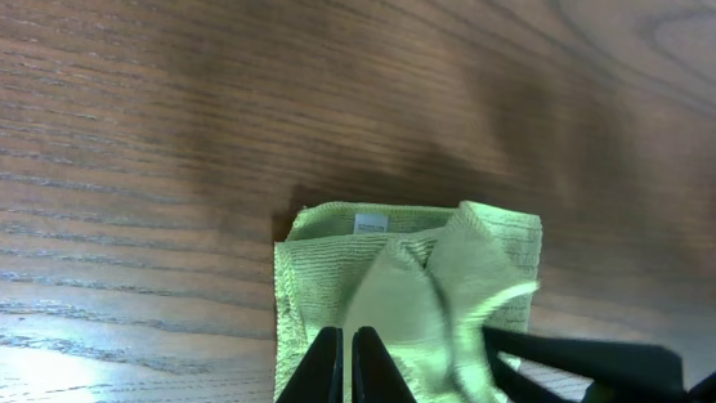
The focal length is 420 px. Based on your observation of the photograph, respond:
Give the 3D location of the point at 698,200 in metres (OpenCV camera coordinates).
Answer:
(0.308, -0.001, 0.385)

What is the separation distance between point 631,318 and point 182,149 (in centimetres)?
37.0

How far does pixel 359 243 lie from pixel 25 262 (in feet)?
0.46

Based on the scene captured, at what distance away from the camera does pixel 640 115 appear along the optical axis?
33.8 cm

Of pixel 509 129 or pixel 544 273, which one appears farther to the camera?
pixel 544 273

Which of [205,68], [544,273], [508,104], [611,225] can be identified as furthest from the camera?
[611,225]

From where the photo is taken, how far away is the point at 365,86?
226 mm

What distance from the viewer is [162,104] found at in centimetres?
18.2

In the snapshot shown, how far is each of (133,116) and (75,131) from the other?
2.3cm

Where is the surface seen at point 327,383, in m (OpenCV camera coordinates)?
(-0.005, 0.029, 0.068)

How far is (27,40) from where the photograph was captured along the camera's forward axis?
15.9 cm

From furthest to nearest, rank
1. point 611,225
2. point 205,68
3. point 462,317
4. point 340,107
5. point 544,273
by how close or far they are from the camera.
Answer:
point 611,225 → point 544,273 → point 340,107 → point 205,68 → point 462,317

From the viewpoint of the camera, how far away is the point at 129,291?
0.18 m

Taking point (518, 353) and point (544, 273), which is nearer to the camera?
point (518, 353)

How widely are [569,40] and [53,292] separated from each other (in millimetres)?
339

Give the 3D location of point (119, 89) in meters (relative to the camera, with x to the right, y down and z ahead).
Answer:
(-0.102, -0.048, 0.174)

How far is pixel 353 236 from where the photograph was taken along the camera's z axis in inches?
7.72

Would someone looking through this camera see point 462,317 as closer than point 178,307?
Yes

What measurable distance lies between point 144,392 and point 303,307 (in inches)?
3.19

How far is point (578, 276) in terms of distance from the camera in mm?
319

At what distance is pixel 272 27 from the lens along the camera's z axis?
20.2 centimetres

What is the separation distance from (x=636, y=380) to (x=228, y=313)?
169 millimetres

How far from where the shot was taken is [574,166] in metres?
0.31
